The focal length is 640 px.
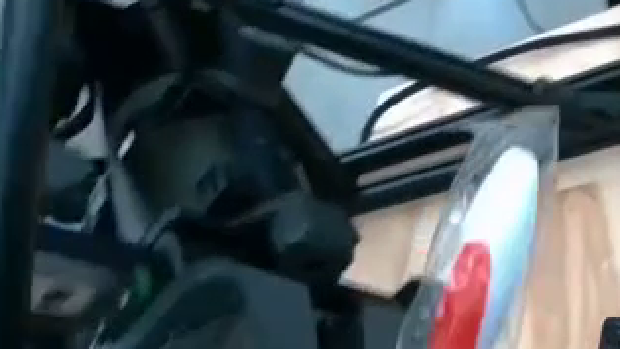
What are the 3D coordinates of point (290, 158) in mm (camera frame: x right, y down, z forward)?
(-5, -4, 194)

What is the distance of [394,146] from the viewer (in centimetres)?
57.4

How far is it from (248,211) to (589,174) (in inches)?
13.83

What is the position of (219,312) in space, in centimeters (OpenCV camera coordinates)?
(-1.9, 3.0, 13.7)

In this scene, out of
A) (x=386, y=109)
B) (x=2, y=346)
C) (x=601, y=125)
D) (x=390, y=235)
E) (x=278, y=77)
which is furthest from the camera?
(x=386, y=109)

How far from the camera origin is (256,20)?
453mm

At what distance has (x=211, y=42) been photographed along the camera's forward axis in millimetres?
217

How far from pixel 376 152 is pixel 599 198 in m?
0.211

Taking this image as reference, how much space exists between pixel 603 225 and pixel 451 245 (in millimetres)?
338

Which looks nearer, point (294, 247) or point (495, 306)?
point (495, 306)

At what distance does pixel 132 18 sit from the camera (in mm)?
219

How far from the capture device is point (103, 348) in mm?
147

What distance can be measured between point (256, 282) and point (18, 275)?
0.163 feet

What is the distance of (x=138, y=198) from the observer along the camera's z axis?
178 millimetres

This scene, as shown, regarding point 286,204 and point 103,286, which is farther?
point 286,204

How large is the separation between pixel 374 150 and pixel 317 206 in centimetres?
41.2

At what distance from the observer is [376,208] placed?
55.6 cm

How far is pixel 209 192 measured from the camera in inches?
6.42

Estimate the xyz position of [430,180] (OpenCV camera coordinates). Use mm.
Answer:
(99, 5, 523)

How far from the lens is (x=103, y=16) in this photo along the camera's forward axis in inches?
8.51

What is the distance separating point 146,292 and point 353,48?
1.090 ft

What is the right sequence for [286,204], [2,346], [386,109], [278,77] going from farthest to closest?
[386,109] > [278,77] > [286,204] > [2,346]
